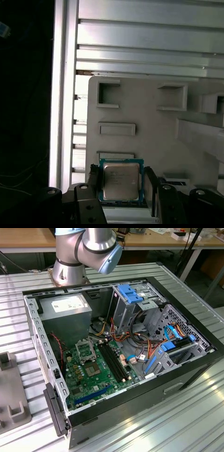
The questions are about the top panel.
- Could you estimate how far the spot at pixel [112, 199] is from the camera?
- 0.154 m.
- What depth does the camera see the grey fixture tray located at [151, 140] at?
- 0.293 m.
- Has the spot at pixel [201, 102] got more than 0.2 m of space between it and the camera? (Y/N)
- Y.
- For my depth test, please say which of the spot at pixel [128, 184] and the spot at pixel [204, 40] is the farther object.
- The spot at pixel [204, 40].
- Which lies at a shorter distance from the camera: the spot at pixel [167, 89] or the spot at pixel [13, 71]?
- The spot at pixel [167, 89].
